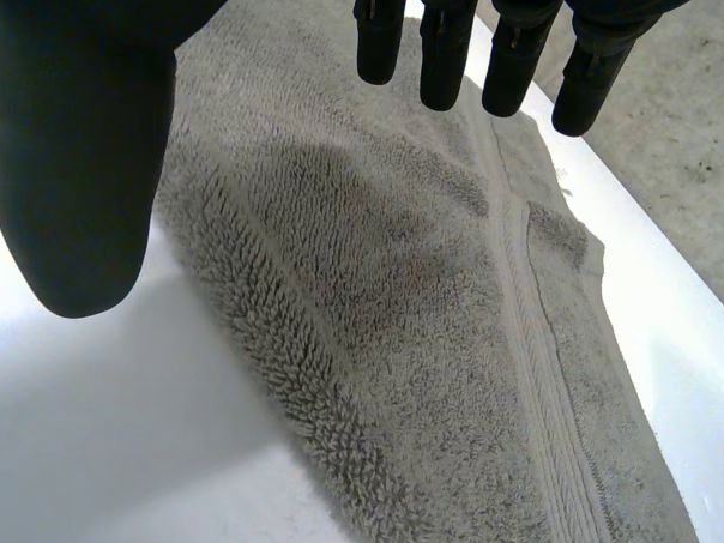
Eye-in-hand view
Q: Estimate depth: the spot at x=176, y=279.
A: 15 centimeters
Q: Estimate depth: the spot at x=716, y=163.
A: 52 centimeters
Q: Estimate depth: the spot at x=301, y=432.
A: 14 centimeters
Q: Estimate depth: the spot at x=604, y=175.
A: 56 centimeters
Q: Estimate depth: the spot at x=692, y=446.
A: 28 centimeters
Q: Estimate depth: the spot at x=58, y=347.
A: 12 centimeters
